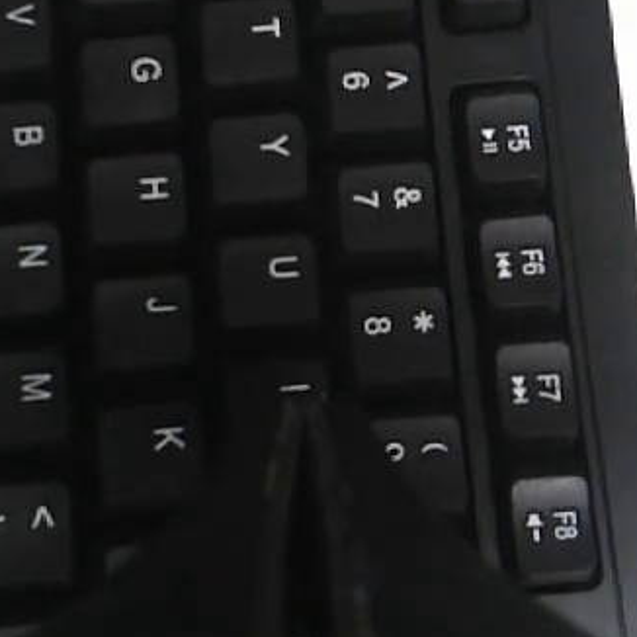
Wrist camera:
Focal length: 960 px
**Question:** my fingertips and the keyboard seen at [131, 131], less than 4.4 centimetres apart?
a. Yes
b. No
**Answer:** b.

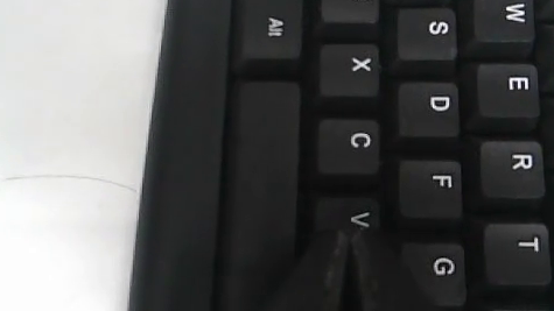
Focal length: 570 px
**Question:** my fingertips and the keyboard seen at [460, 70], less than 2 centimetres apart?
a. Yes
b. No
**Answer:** b.

